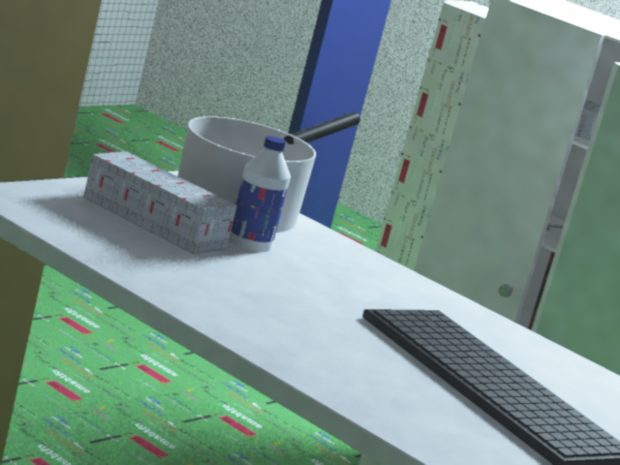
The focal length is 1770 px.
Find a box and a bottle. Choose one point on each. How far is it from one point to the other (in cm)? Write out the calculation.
Box: pixel (160, 201), depth: about 251.2 cm
Bottle: pixel (261, 198), depth: about 253.9 cm
Difference across the image: about 14.2 cm
Depth difference = 253.9 - 251.2 = 2.7 cm
Total distance = sqrt(difference across the image^2 + depth difference^2) = sqrt(14.2^2 + 2.7^2) = 14.5 cm
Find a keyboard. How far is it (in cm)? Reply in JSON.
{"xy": [498, 387], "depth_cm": 224.4}
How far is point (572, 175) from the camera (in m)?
3.724
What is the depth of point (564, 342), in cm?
331.3
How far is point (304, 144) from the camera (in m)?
2.757
